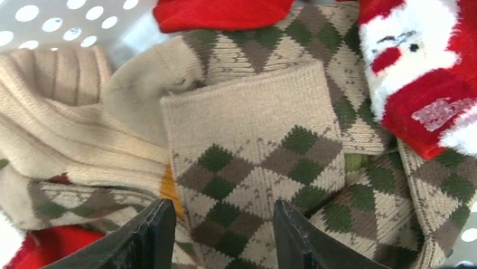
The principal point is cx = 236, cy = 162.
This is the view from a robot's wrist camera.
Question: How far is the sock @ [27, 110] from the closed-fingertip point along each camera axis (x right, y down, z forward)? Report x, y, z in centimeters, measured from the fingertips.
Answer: (-7.7, -4.1, -0.9)

